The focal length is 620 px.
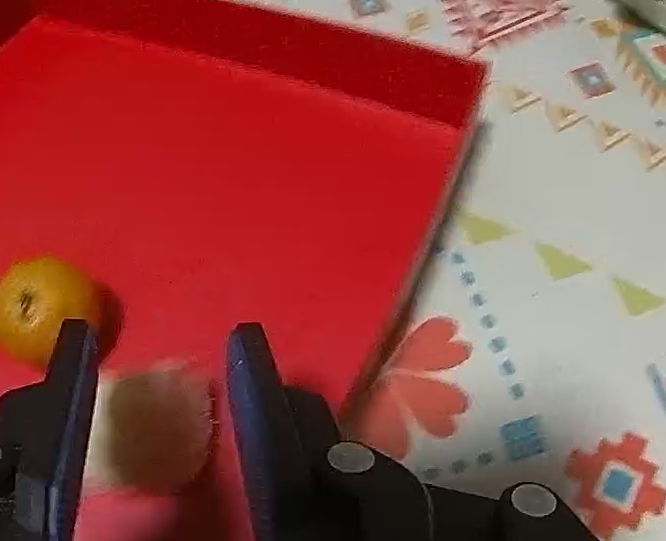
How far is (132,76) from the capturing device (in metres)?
0.24

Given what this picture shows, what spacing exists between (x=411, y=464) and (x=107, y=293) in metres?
0.11

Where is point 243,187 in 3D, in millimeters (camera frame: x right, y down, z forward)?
(-31, -29, 212)

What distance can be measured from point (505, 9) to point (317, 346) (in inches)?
7.72

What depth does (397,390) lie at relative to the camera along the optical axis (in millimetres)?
176

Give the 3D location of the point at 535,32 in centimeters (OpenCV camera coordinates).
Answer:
(10.2, -10.5, 26.5)

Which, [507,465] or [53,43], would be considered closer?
[507,465]

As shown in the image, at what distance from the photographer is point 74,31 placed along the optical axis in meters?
0.26

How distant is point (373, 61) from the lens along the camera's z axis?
21.6cm

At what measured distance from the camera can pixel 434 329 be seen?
7.35 inches

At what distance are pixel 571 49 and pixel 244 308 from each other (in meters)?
0.19

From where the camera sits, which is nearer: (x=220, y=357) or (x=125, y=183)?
(x=220, y=357)

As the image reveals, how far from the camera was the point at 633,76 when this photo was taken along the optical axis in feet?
0.82

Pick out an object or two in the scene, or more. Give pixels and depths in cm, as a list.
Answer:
- blurred tan block (161, 435): 14.3 cm

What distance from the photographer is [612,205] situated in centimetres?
21.3

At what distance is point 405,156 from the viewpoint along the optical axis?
220mm

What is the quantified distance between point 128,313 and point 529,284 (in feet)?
0.42

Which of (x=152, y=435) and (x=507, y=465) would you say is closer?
(x=152, y=435)
